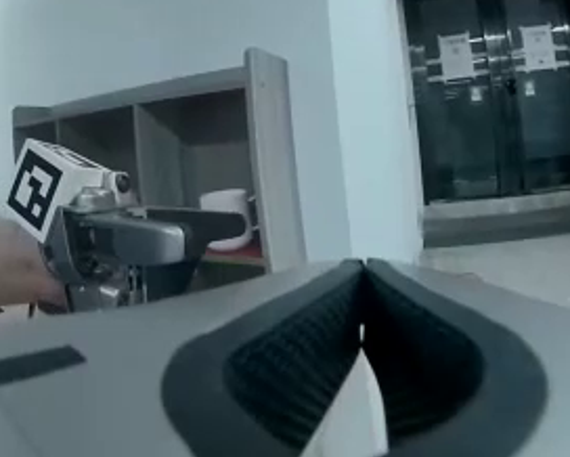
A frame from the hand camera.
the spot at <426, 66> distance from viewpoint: 2.61 m
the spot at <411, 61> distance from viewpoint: 2.66 m
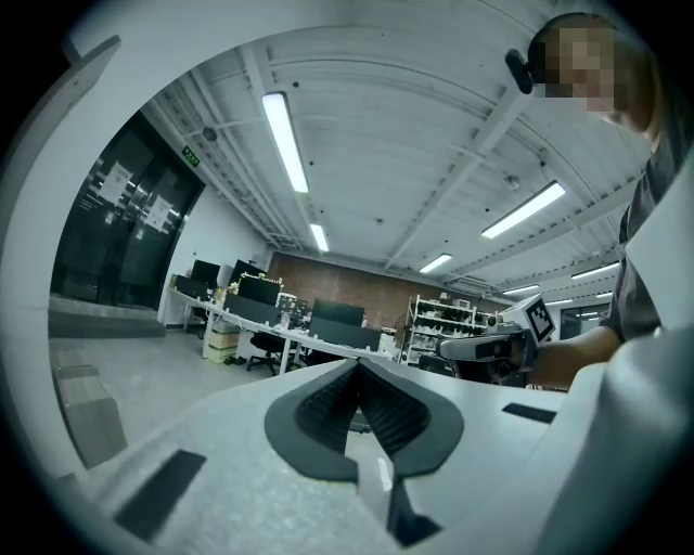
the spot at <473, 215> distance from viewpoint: 2.12 m
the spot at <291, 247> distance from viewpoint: 4.76 m
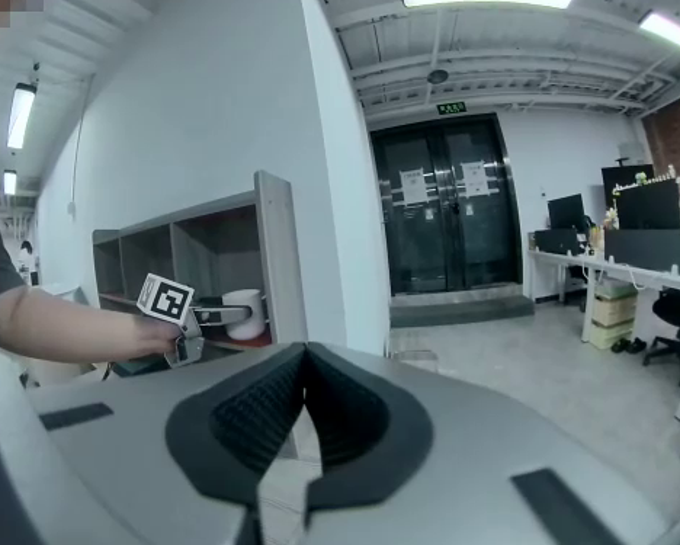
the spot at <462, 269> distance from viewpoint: 2.94 m
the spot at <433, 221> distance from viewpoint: 2.91 m
